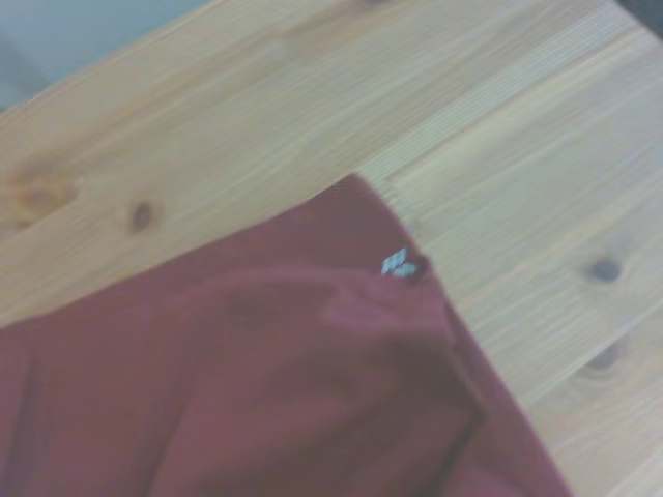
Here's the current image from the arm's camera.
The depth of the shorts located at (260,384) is 30.4 cm.
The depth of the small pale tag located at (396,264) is 33.1 cm.
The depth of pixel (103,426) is 30.5 cm.
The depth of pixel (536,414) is 29.3 cm.
